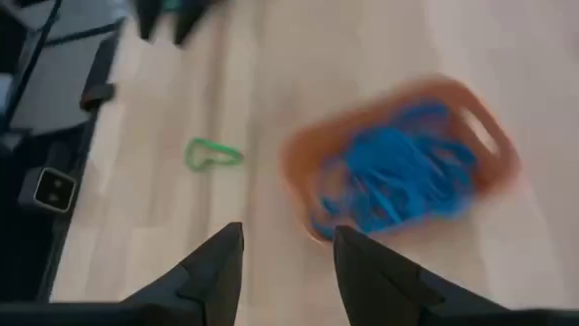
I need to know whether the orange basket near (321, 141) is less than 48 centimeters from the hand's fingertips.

yes

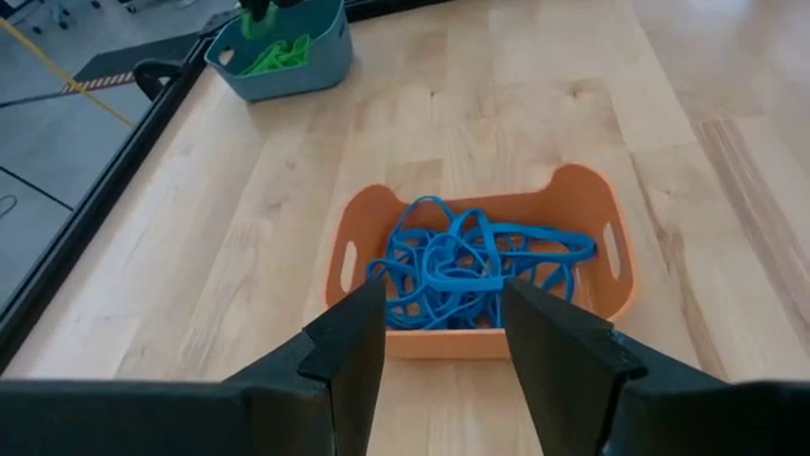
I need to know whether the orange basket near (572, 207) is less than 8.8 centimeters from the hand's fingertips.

no

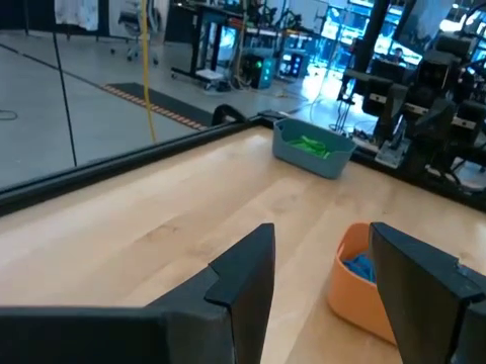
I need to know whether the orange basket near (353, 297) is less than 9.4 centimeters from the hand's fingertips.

no

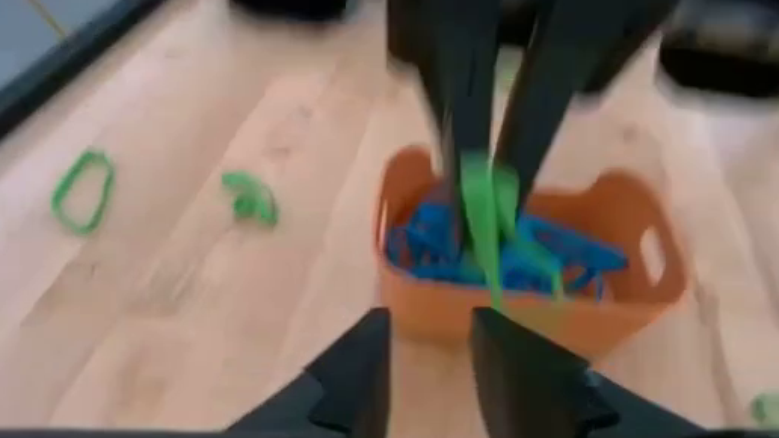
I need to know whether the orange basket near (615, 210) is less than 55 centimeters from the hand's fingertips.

yes

